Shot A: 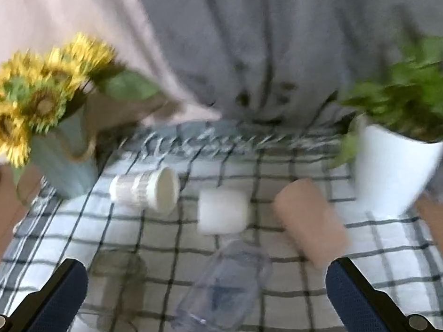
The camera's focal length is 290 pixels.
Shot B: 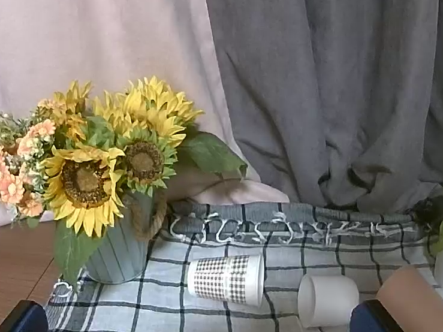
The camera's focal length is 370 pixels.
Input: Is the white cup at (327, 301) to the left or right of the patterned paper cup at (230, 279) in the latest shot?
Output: right
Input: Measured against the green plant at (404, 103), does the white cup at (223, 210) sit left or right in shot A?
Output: left
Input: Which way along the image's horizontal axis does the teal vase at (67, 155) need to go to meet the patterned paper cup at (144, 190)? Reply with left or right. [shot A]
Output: right
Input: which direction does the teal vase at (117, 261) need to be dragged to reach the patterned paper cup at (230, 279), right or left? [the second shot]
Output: right
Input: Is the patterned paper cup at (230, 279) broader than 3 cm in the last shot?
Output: Yes.
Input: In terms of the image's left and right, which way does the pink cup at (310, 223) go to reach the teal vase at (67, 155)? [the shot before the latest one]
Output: left
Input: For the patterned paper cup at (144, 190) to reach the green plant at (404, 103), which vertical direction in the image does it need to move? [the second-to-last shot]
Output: up
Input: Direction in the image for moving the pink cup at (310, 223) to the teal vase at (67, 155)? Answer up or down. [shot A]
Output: up
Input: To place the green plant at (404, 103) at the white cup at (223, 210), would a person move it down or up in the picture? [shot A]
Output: down
